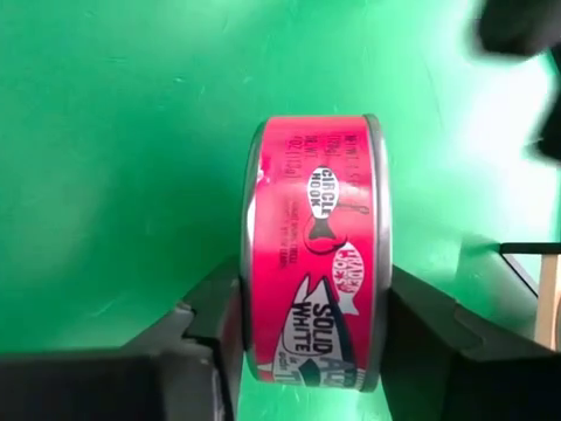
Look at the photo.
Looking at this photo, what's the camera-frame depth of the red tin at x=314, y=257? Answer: About 8.5 centimeters from the camera.
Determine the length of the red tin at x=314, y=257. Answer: Somewhere around 6.9 centimeters.
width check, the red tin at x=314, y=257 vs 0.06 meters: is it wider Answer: no
